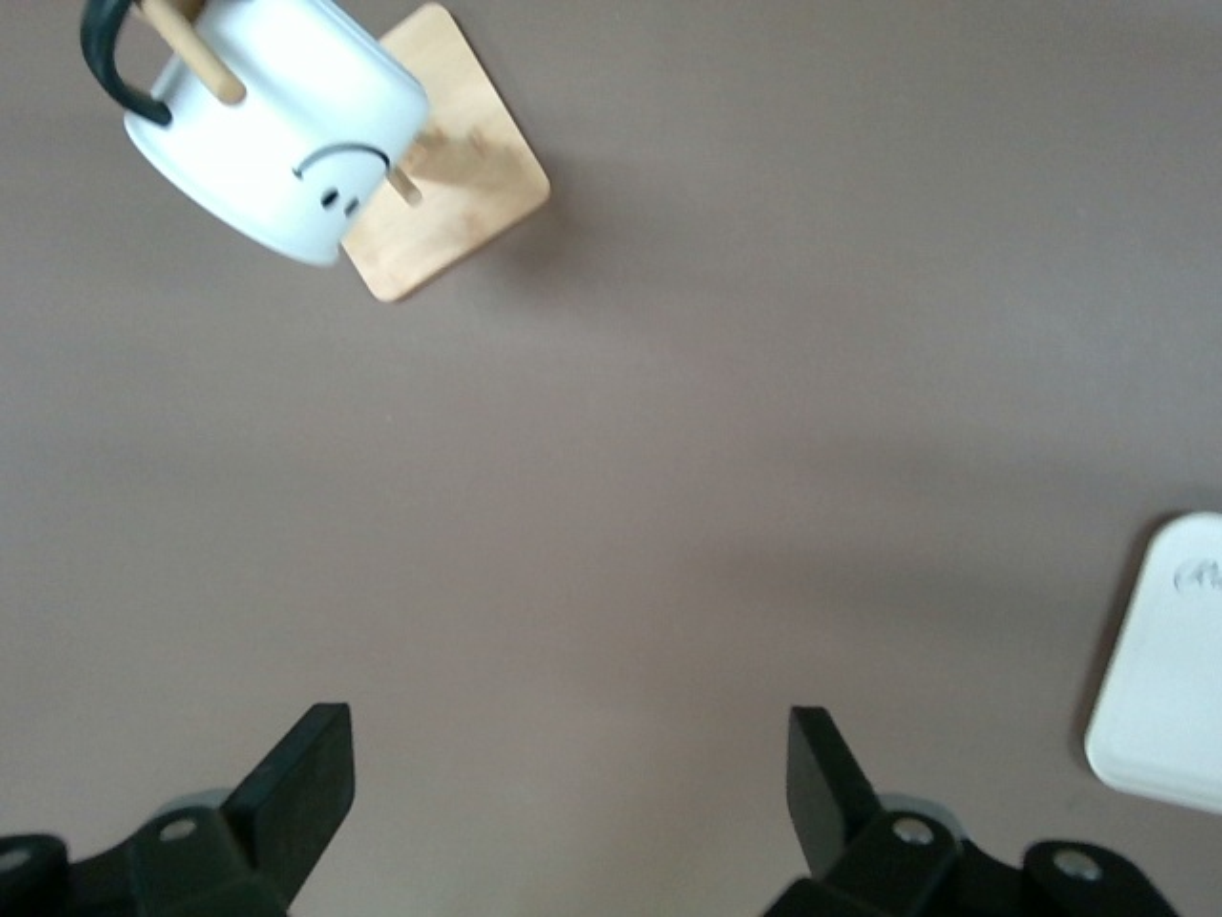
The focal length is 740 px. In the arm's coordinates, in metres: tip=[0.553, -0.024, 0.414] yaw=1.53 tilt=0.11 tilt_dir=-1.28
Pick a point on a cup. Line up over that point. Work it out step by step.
Cup: pixel (287, 163)
Going straight down, the gripper lands at: (660, 478)
Offset right in the picture ≈ -0.133 m
Offset up in the picture ≈ 0.167 m
Picture right, in the arm's axes = (cos(yaw), sin(yaw)) = (cos(1.53), sin(1.53)) = (0.041, 0.999)
Picture up, in the arm's axes = (-sin(yaw), cos(yaw)) = (-0.999, 0.041)
Move = offset right × picture right + offset up × picture up = -0.133 × (0.041, 0.999) + 0.167 × (-0.999, 0.041) = (-0.172, -0.126) m
Target = tip + move = (0.553, -0.024) + (-0.172, -0.126) = (0.381, -0.150) m
Length of the move = √((-0.172)² + (-0.126)²) = 0.213 m
Lined up to begin with (within 0.02 m)? 0.213 ≥ 0.02, so no
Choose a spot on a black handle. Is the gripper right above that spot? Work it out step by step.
Black handle: pixel (104, 33)
Going straight down, the gripper lands at: (660, 478)
Offset right in the picture ≈ -0.173 m
Offset up in the picture ≈ 0.201 m
Picture right, in the arm's axes = (cos(yaw), sin(yaw)) = (cos(1.53), sin(1.53)) = (0.041, 0.999)
Picture up, in the arm's axes = (-sin(yaw), cos(yaw)) = (-0.999, 0.041)
Move = offset right × picture right + offset up × picture up = -0.173 × (0.041, 0.999) + 0.201 × (-0.999, 0.041) = (-0.208, -0.165) m
Target = tip + move = (0.553, -0.024) + (-0.208, -0.165) = (0.345, -0.189) m
Length of the move = √((-0.208)² + (-0.165)²) = 0.265 m
Lined up (within 0.02 m)? 0.265 ≥ 0.02, so no
